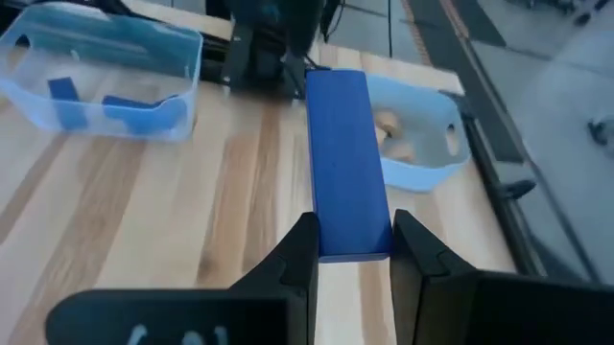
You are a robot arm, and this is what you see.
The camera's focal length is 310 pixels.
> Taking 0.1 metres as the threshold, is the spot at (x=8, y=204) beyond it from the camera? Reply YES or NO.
YES
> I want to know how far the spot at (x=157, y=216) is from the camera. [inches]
13.3 inches
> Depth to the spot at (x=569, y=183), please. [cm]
204.6 centimetres
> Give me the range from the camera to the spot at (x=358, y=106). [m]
0.123 metres
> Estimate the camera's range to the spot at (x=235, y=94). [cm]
48.0 centimetres
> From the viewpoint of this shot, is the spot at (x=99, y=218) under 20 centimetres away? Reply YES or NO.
NO
